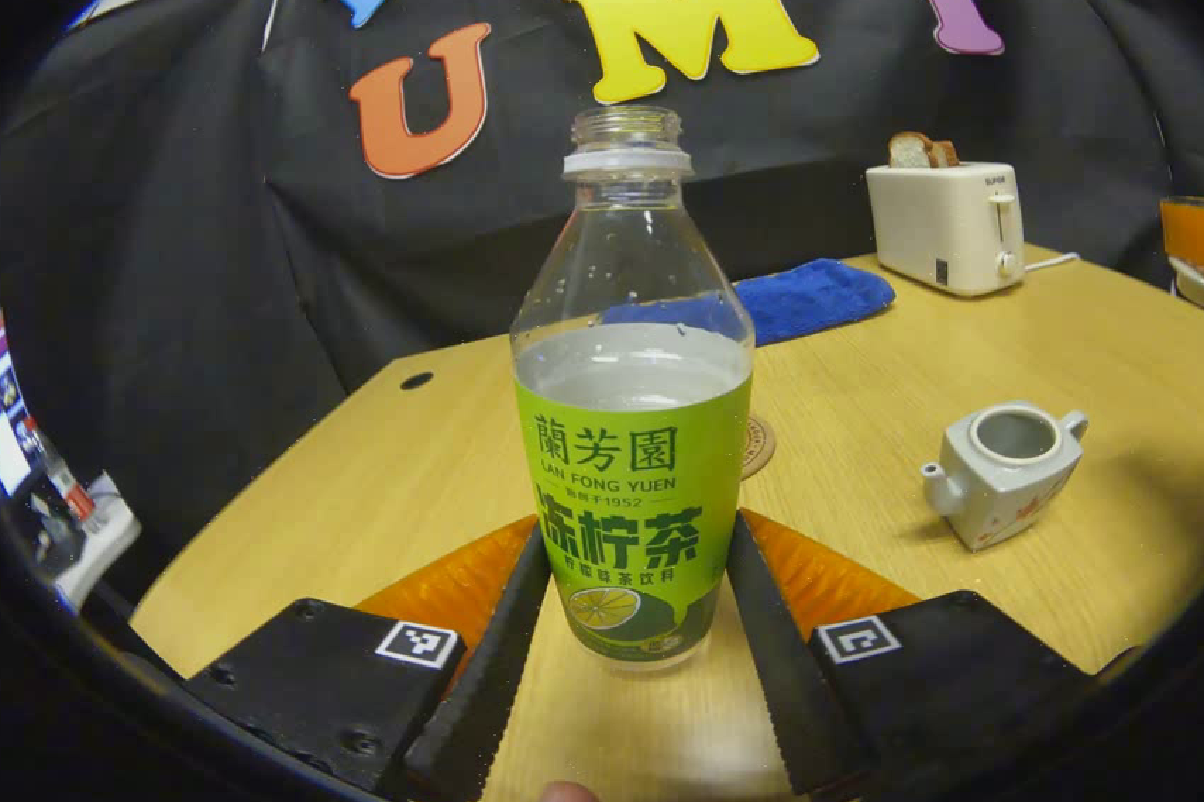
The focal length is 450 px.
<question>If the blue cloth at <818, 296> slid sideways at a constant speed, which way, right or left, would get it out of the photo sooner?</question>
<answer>Right</answer>
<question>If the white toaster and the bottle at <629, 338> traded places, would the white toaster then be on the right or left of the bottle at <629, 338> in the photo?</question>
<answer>Left</answer>
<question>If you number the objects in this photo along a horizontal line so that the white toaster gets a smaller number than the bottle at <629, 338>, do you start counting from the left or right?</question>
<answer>Right</answer>
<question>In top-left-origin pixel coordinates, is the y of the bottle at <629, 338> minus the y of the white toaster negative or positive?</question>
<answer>Positive</answer>
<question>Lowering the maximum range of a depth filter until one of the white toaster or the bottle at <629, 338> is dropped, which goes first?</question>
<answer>The white toaster</answer>
